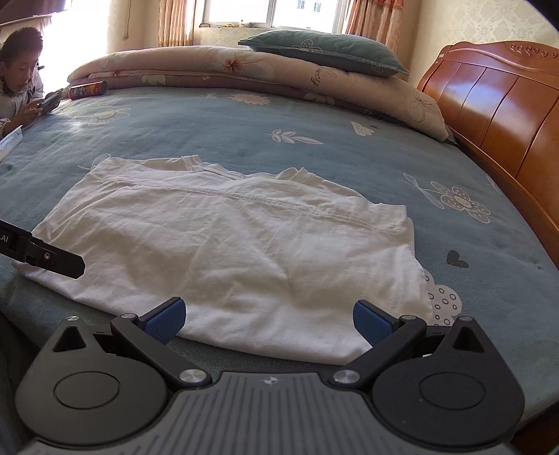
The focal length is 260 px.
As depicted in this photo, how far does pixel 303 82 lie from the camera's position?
2.755 ft

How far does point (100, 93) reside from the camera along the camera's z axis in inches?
31.87

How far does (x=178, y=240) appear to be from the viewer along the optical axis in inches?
9.67

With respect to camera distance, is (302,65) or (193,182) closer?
(193,182)

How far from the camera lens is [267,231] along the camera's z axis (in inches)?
10.53

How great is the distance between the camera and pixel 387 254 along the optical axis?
27.3 cm

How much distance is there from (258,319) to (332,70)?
973 millimetres

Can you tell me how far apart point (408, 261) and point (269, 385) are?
260 millimetres

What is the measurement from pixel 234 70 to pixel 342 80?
41.2cm

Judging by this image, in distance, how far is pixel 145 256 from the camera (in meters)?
0.23

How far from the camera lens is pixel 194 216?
0.27m

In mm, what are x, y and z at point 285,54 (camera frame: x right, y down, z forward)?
(64, -763, 873)

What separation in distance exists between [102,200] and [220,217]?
15.6cm

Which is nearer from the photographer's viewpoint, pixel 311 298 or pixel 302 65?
pixel 311 298

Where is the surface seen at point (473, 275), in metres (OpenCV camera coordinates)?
(0.275, 0.048, 0.271)

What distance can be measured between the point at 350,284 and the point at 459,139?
1075mm

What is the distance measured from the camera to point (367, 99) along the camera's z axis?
837 millimetres

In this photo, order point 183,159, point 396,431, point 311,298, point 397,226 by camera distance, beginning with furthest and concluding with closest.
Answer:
point 183,159 > point 397,226 > point 311,298 > point 396,431

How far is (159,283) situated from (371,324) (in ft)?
0.59

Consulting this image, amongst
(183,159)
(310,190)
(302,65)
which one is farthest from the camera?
(302,65)

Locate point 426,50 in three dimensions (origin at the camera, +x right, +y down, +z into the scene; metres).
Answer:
(1.277, -1.557, 1.415)

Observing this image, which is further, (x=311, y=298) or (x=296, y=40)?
(x=296, y=40)

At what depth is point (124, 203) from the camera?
275 mm
